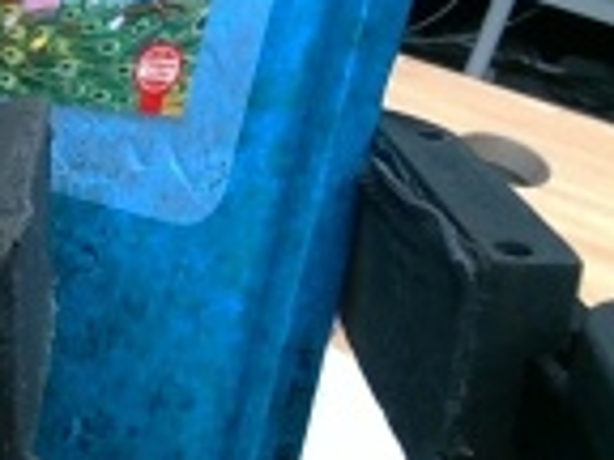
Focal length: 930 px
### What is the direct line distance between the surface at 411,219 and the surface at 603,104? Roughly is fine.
Close to 215 centimeters.

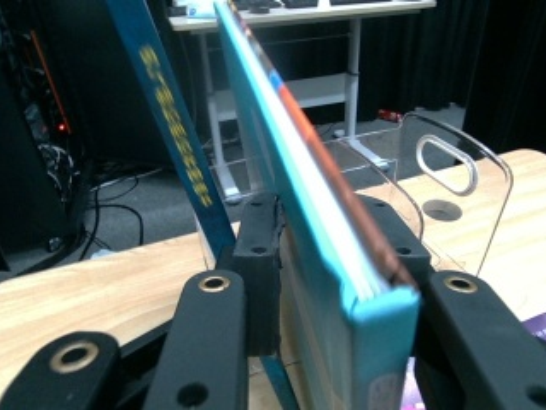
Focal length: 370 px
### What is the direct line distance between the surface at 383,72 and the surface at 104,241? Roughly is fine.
Close to 183 centimeters.

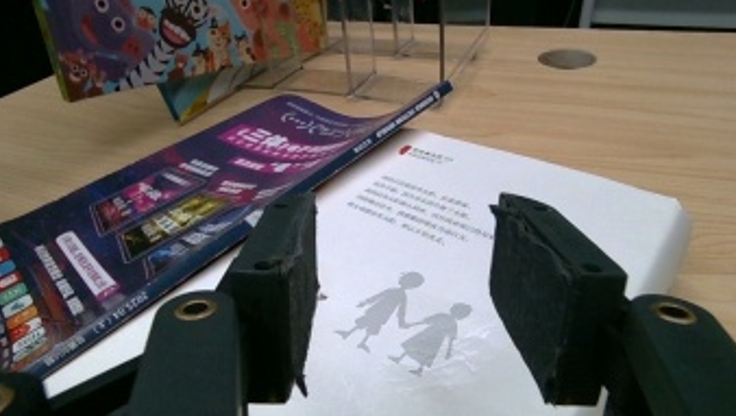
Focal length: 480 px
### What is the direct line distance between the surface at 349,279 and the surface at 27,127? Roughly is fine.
Close to 41 centimeters.

